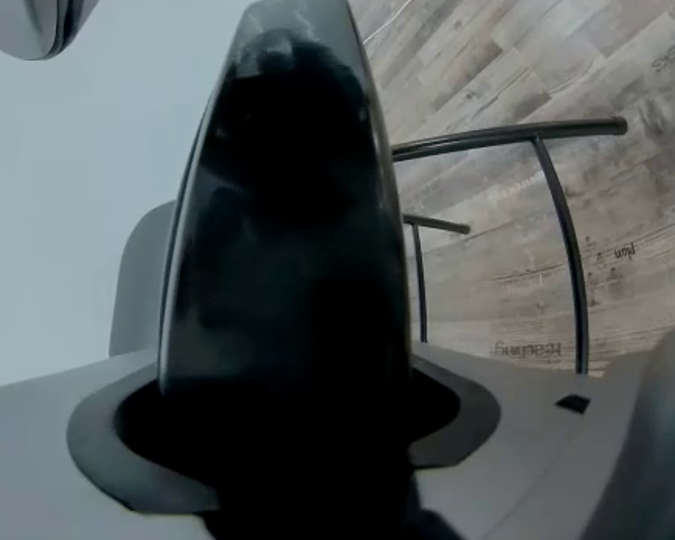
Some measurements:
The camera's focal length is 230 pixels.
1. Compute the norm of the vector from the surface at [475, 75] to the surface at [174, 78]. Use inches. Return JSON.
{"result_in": 38.5}
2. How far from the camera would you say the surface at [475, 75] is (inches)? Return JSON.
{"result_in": 19.2}
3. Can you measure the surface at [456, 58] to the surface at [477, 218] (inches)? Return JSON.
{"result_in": 19.6}
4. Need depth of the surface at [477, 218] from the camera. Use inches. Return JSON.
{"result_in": 21.8}
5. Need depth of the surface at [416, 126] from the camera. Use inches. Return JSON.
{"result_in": 27.6}
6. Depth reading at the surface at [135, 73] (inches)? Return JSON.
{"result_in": 17.6}
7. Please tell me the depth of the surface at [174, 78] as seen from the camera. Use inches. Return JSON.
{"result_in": 20.5}
